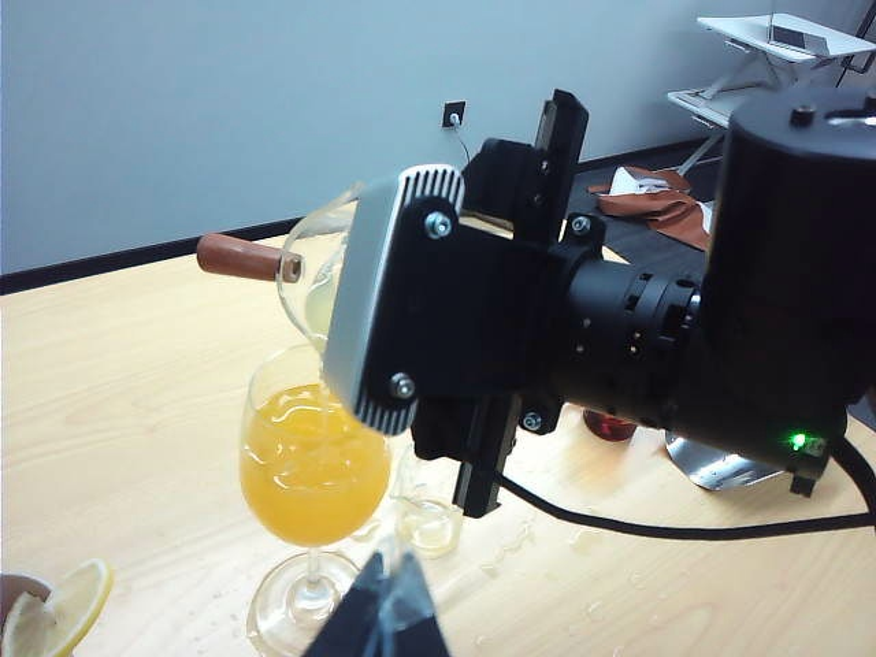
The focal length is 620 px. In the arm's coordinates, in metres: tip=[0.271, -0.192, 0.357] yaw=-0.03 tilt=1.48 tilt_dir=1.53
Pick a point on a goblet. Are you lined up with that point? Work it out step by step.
Goblet: pixel (312, 467)
Going straight down, the gripper lands: below the image
Gap right in the image ≈ -0.045 m
Gap up in the image ≈ 0.144 m
Image right, in the arm's axes = (cos(yaw), sin(yaw)) = (cos(-0.03), sin(-0.03)) = (1.000, -0.030)
Image up, in the arm's axes = (-sin(yaw), cos(yaw)) = (0.030, 1.000)
Move = gap right × image right + gap up × image up = -0.045 × (1.000, -0.030) + 0.144 × (0.030, 1.000) = (-0.041, 0.145) m
New position = tip + move = (0.271, -0.192) + (-0.041, 0.145) = (0.230, -0.047) m
Length of the move = √((-0.041)² + 0.145²) = 0.151 m
Lined up (within 0.02 m)? 0.151 ≥ 0.02, so no
